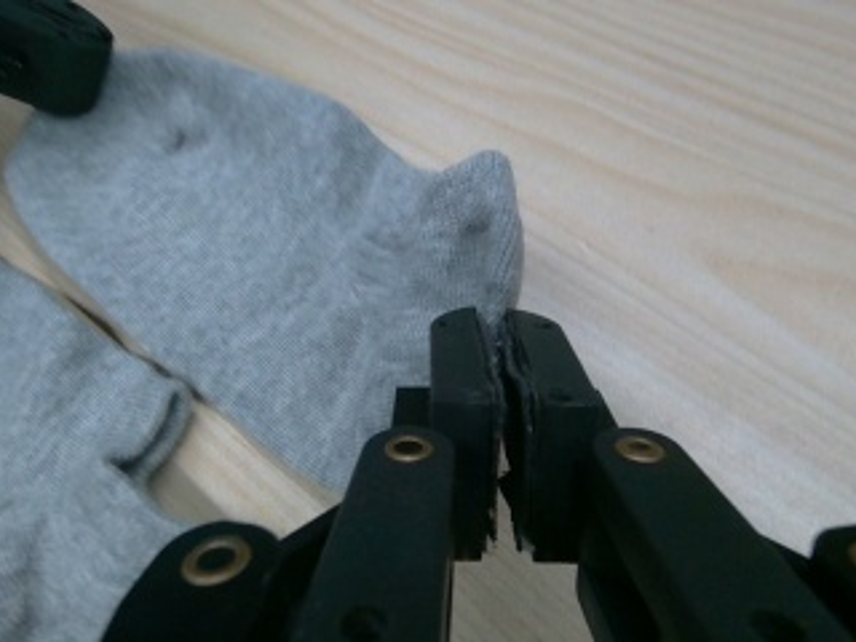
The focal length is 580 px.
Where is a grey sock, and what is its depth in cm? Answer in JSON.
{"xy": [274, 252], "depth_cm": 13.8}
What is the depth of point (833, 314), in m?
0.133
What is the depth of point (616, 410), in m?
0.126
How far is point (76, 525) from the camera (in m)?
0.117
